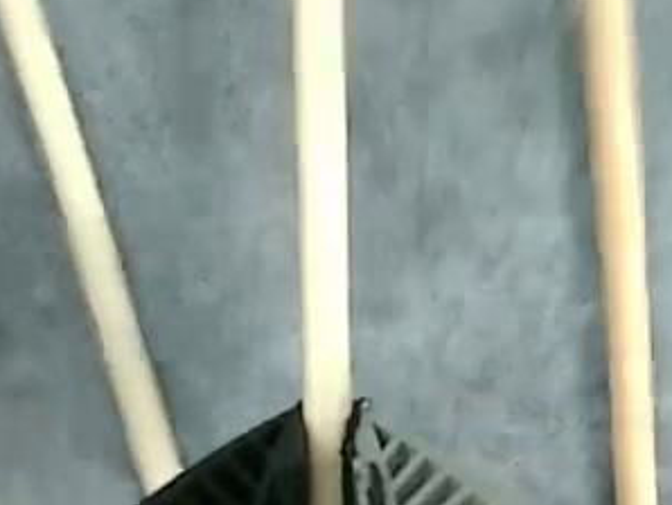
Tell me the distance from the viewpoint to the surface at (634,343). The camera is 14 cm from the surface at (634,343).
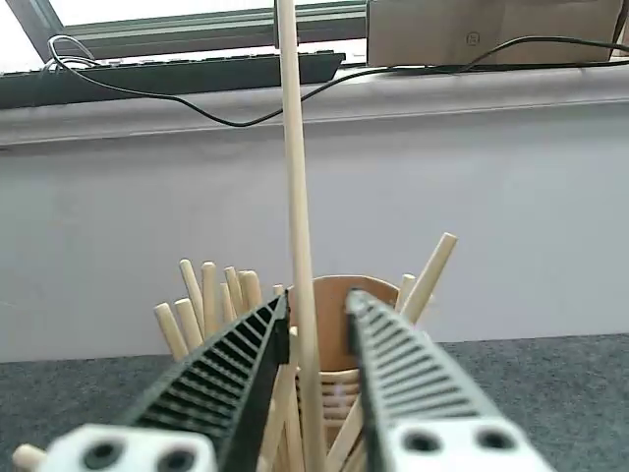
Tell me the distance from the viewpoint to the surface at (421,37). The camera is 38 cm from the surface at (421,37).
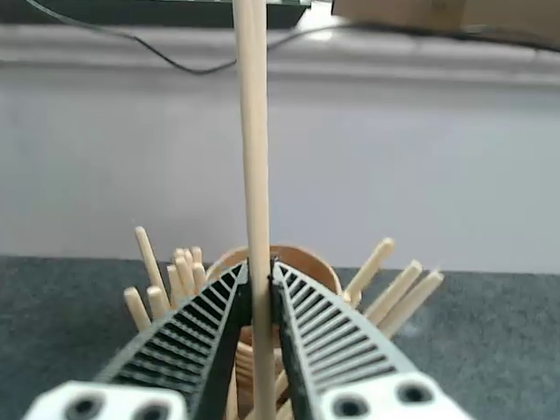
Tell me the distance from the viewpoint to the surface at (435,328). The camera is 43 cm from the surface at (435,328).
